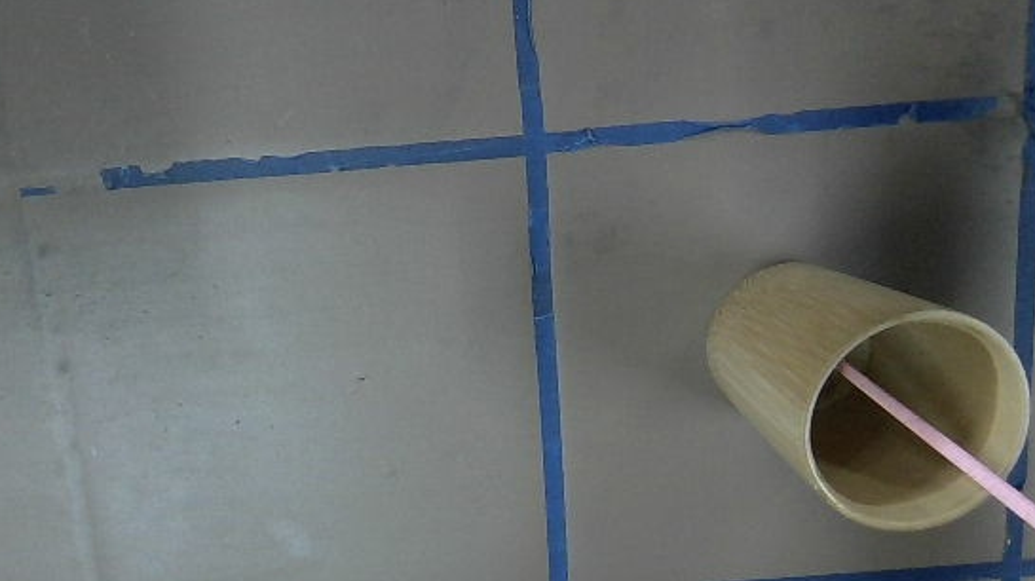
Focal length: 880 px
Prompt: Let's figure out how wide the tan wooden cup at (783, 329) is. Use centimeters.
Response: It's about 8.1 centimeters across.

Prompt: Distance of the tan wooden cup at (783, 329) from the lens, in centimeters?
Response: Around 35.5 centimeters.

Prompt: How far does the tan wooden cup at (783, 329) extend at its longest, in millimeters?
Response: Maybe 140 millimeters.

